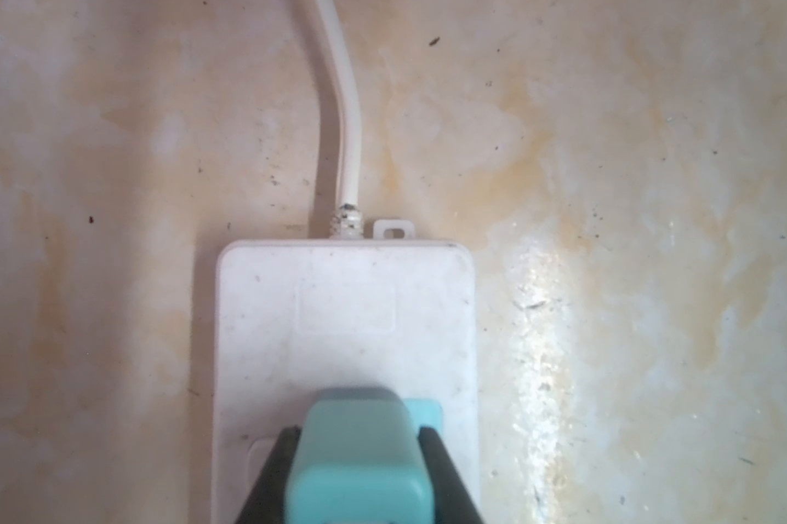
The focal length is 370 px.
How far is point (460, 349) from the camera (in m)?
0.110
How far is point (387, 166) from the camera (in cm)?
14.2
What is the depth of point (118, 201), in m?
0.139
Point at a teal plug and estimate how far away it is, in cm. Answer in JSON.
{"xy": [359, 496], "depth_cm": 6.2}
